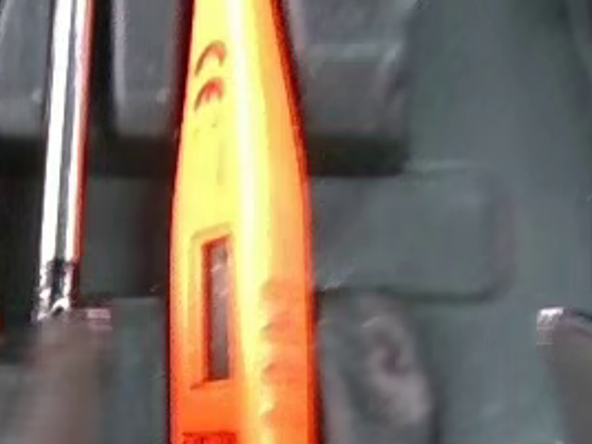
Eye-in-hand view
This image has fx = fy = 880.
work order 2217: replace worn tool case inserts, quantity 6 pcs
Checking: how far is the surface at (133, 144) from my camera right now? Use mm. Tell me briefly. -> I'd say 114 mm.
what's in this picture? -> a blurry close-up of a bright orange handheld tool with a small window, lying next to a shiny metal rod on a dark molded surface.
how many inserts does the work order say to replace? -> the work order says to replace 6 pcs.
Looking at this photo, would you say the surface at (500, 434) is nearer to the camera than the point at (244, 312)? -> no
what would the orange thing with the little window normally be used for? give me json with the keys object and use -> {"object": "orange pen-shaped tool with a small window, probably a voltage tester", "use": "probably checking whether a wire or outlet is live"}
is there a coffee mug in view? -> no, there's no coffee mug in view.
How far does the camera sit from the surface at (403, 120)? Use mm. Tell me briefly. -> 117 mm, roughly.
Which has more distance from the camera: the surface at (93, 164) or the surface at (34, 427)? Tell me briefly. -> The surface at (93, 164) is further away.
